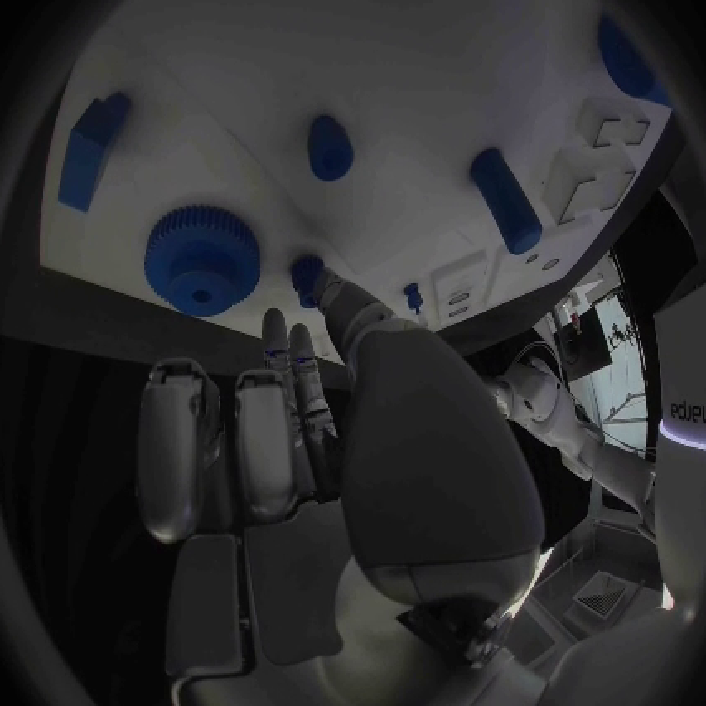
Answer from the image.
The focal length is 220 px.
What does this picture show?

A dim wrist-camera view shows a robotic hand reaching toward a pale surface with several blue parts on it, including a large gear, a cylinder and a wedge-like block, with a robot arm in the background.

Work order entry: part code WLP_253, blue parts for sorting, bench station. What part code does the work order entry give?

WLP_253

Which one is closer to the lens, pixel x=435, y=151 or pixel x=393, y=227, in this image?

pixel x=435, y=151

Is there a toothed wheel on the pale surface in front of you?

Yes, there is.

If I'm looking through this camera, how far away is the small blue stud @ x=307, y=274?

0.127 metres

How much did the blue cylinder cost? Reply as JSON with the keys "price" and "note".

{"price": null, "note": "The cost can't be told from the photo."}

